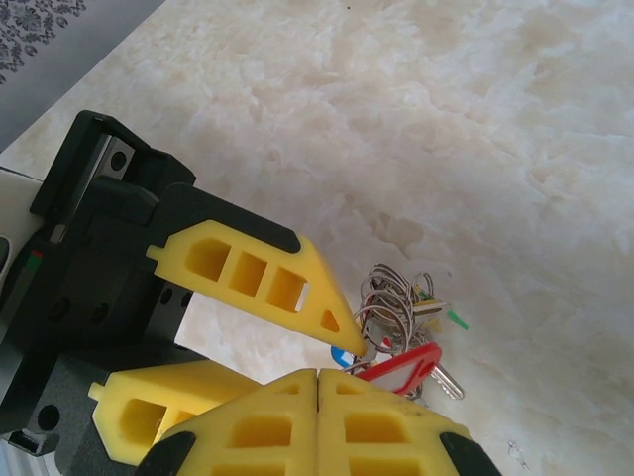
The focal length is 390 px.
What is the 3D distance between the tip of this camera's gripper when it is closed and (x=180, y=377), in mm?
47

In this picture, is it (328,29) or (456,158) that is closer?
(456,158)

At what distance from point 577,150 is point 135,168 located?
0.30m

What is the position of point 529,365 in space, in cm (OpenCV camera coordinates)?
(13.1, 7.6, 23.9)

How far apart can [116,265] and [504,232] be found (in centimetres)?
25.1

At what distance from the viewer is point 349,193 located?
331 mm

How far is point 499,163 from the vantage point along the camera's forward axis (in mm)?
297

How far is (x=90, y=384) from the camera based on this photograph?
0.327ft

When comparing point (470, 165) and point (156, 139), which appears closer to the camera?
point (470, 165)

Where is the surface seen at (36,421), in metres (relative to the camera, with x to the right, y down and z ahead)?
(-0.075, 0.048, 0.102)

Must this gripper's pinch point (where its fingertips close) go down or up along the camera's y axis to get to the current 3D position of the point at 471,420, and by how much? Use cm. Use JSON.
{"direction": "down", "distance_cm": 7.4}

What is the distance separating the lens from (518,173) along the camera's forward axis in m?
0.29

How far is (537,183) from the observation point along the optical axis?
0.28 meters

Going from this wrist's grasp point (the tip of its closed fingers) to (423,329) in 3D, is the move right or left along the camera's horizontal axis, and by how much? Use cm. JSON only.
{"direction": "right", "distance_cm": 7.2}

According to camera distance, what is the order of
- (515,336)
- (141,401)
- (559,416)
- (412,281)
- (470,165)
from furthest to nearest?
(470,165)
(412,281)
(515,336)
(559,416)
(141,401)

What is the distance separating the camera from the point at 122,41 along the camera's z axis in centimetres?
55.6

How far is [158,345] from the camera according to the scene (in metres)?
0.15

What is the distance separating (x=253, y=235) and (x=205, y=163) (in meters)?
0.32

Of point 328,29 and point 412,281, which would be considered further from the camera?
point 328,29

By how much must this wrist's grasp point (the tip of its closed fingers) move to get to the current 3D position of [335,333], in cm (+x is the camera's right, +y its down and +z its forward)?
(0.4, -1.0, 1.5)

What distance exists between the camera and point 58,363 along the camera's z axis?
0.337 ft

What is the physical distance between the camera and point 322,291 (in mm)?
109

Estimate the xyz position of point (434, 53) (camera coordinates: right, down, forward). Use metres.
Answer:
(0.109, -0.176, 0.361)

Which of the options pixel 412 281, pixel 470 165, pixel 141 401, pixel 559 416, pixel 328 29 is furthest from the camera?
pixel 328 29

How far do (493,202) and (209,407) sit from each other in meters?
0.26

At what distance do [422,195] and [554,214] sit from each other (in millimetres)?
92

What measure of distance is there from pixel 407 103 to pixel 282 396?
1.063 feet
